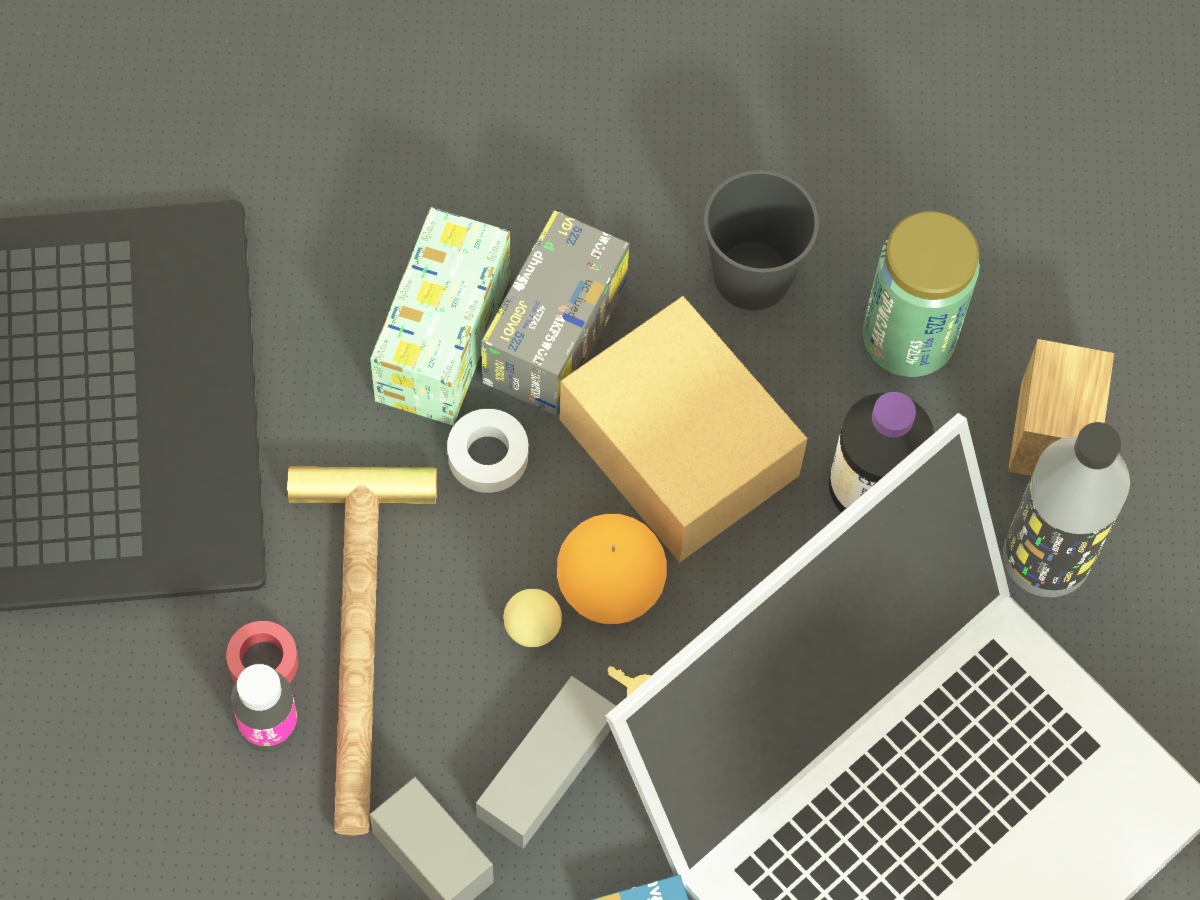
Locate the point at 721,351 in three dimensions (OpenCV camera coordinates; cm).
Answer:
(9.1, -7.3, 218.3)

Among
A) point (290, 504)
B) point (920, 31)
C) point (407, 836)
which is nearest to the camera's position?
point (407, 836)

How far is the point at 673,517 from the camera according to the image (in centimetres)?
213.6

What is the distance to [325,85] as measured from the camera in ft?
7.70

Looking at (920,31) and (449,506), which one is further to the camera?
(920,31)

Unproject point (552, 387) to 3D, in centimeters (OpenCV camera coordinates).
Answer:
(-3.6, -4.7, 219.3)

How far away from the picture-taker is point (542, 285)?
2.20 m

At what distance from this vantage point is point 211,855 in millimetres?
2096

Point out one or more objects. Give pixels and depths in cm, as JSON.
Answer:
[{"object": "block", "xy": [431, 845], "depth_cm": 205.0}, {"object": "bottle", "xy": [264, 708], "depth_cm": 205.7}]

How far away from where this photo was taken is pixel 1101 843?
2103mm

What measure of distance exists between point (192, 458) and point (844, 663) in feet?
1.70

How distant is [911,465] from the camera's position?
6.613 ft

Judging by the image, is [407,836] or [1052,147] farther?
[1052,147]

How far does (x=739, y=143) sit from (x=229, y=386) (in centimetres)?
45.3

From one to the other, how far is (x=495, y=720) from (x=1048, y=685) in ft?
1.33

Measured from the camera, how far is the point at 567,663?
2160 mm

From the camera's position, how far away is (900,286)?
7.012ft

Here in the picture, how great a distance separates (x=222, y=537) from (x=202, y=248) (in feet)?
0.80
